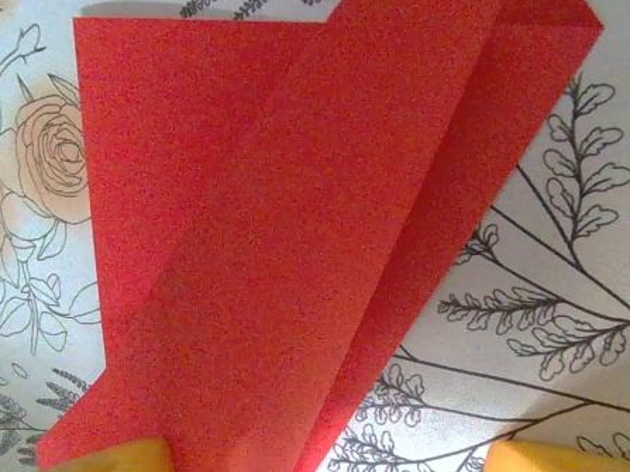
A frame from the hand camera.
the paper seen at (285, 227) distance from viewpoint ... 8.4 cm
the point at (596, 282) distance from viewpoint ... 7.4 cm
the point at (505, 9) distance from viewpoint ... 7.0 cm
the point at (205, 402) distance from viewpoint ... 9.1 cm
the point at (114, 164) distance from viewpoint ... 10.5 cm
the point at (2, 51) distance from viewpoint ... 11.3 cm
